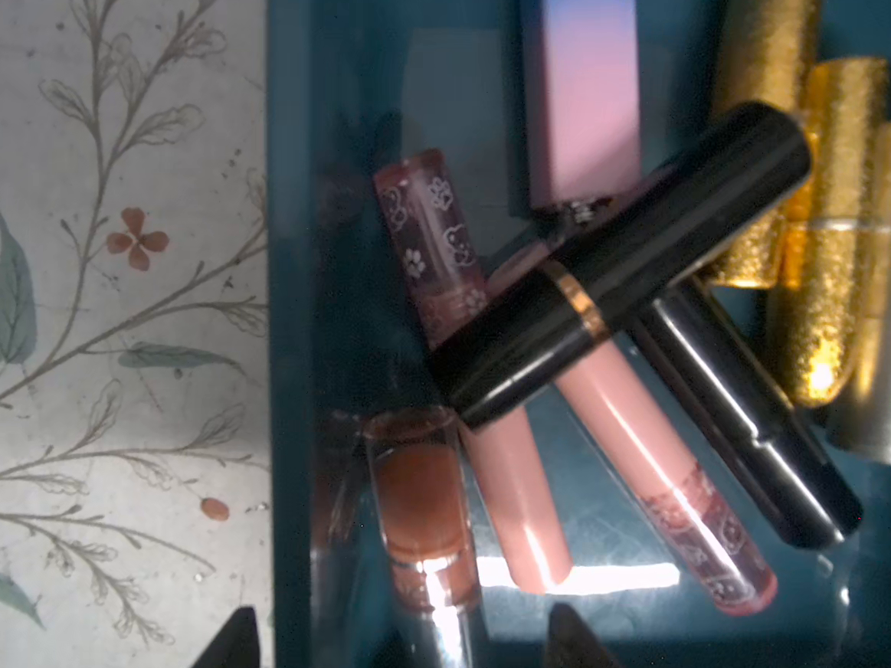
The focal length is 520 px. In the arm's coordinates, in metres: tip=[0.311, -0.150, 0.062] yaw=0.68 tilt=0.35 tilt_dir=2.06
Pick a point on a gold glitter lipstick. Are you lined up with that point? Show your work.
Gold glitter lipstick: pixel (814, 303)
Where the gripper would land: (390, 558)
Offset right in the image ≈ 0.098 m
Offset up in the image ≈ 0.054 m
Image right, in the arm's axes = (cos(yaw), sin(yaw)) = (cos(0.68), sin(0.68)) = (0.778, 0.629)
Image up, in the arm's axes = (-sin(yaw), cos(yaw)) = (-0.629, 0.778)
Move = offset right × image right + offset up × image up = 0.098 × (0.778, 0.629) + 0.054 × (-0.629, 0.778) = (0.042, 0.104) m
Target = tip + move = (0.311, -0.150) + (0.042, 0.104) = (0.353, -0.046) m
Length of the move = √(0.042² + 0.104²) = 0.112 m
Lined up (within 0.02 m)? 0.112 ≥ 0.02, so no
